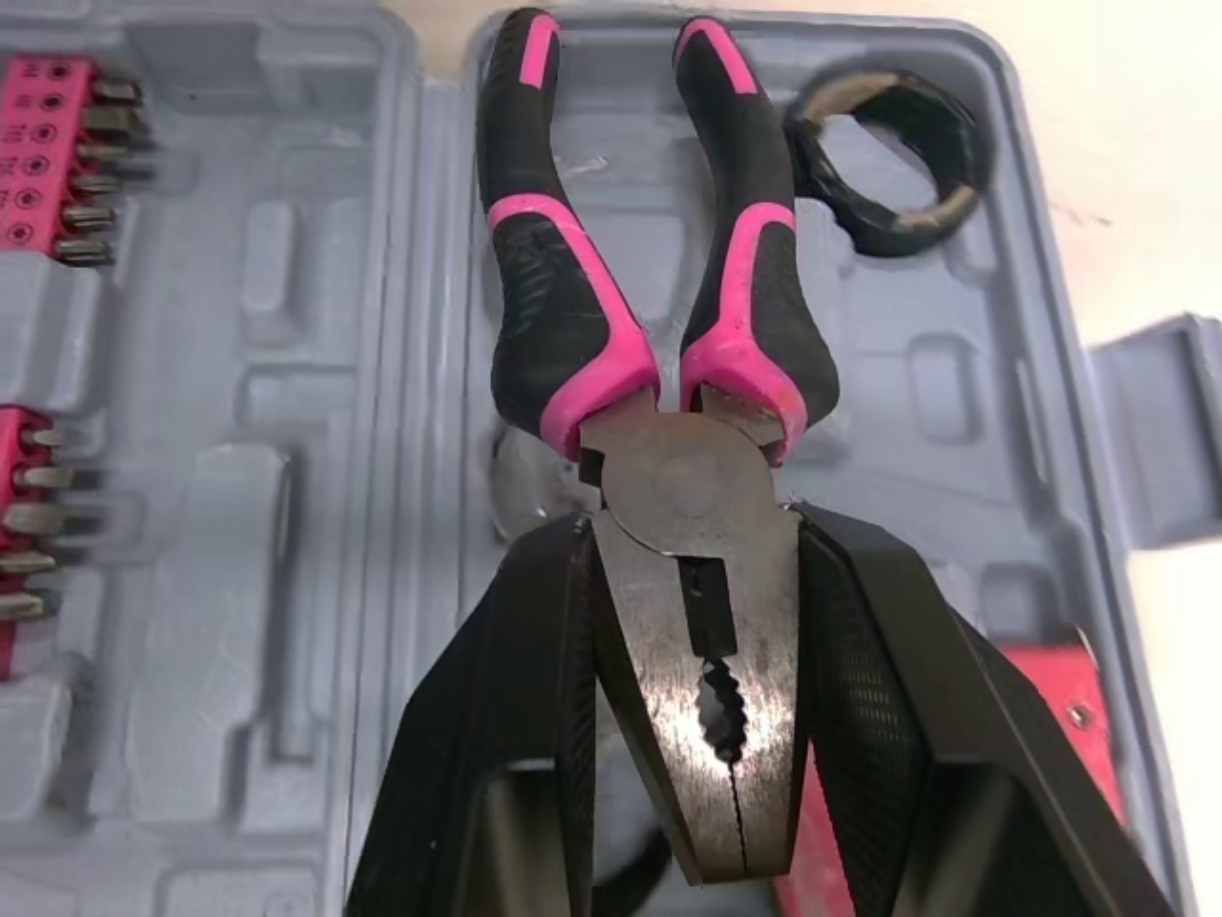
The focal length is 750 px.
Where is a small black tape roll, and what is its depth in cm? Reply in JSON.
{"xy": [883, 163], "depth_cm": 16.8}
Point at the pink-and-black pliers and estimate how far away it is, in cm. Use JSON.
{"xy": [548, 306], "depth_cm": 10.5}
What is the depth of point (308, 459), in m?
0.138
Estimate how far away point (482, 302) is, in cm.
15.1
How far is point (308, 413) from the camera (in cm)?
14.2
